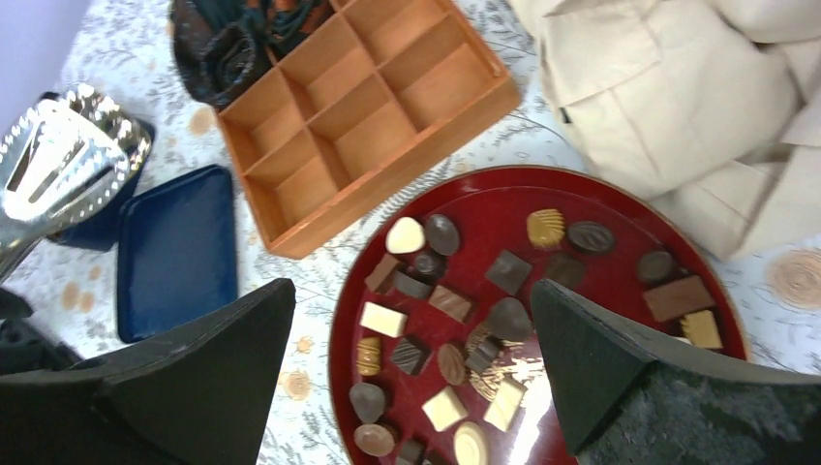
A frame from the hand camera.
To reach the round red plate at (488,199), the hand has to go right.
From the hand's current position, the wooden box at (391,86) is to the left.
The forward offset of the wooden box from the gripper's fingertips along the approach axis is two hundred eighty-four millimetres.
